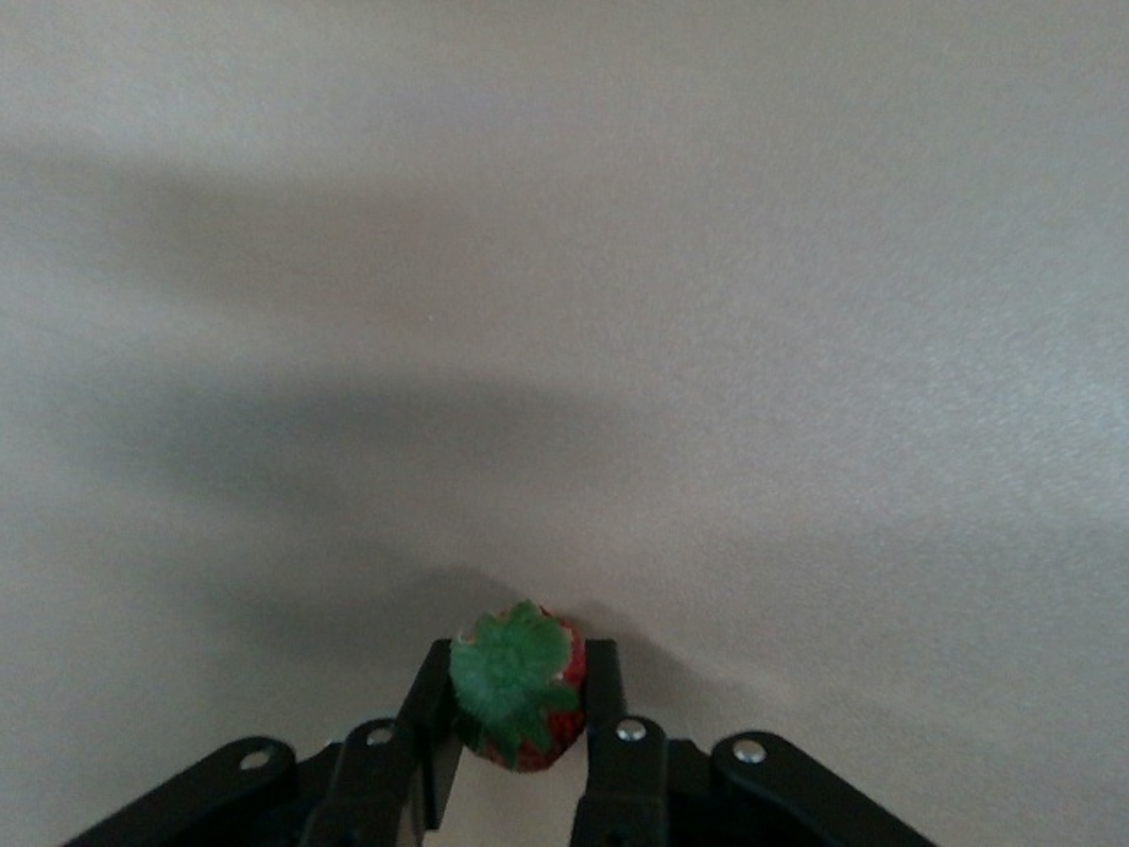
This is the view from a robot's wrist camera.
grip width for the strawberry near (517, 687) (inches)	1.0
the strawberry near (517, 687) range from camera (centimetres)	13.1
